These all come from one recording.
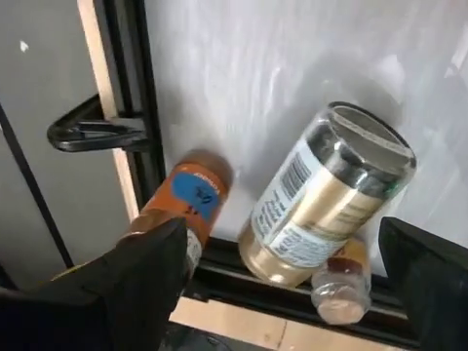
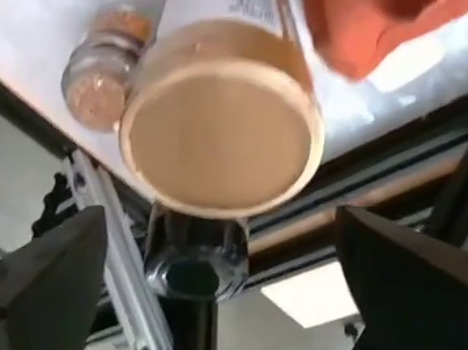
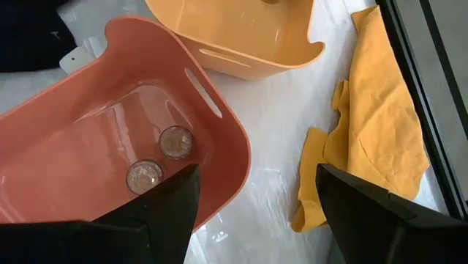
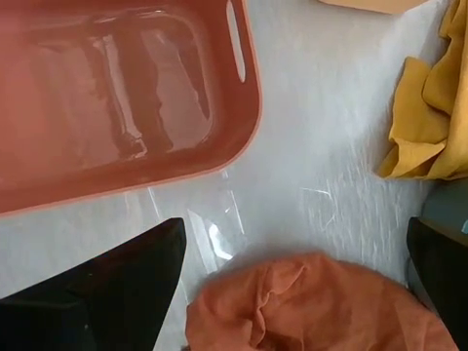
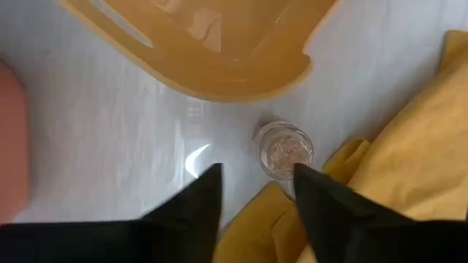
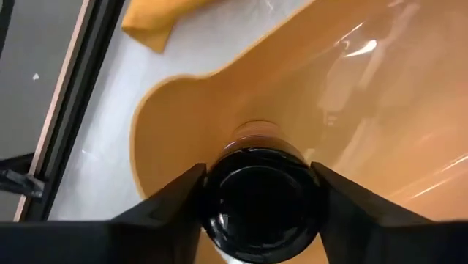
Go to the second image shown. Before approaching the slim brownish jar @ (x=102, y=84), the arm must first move 45 millimeters to the left and 19 millimeters up.
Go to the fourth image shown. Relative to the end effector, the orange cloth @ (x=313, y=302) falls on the right.
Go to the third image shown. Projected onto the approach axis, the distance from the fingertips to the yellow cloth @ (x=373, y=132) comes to 218 millimeters.
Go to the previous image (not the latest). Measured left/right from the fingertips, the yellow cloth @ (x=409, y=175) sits 132 millimeters to the right.
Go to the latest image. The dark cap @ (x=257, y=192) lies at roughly 83 millimeters from the camera.
